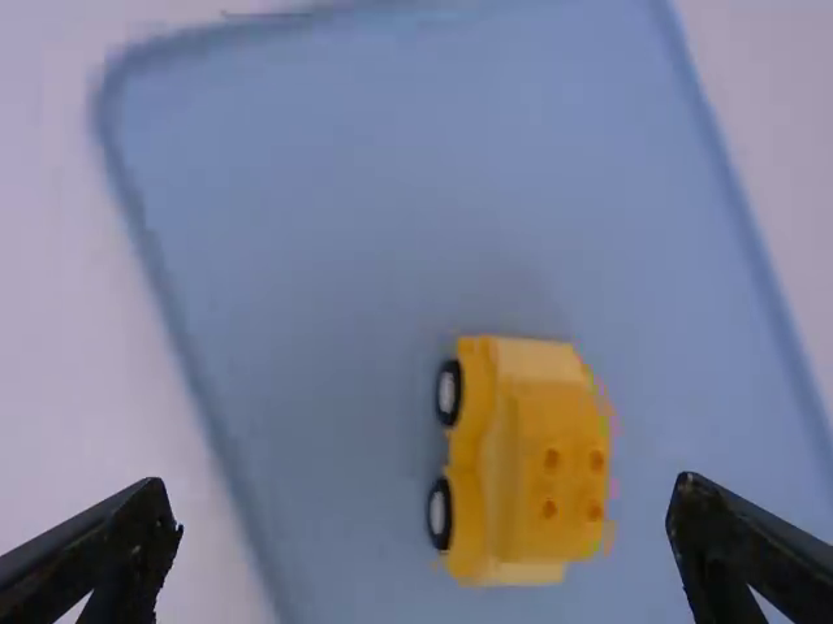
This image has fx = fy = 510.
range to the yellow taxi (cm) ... 17.0
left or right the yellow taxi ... right
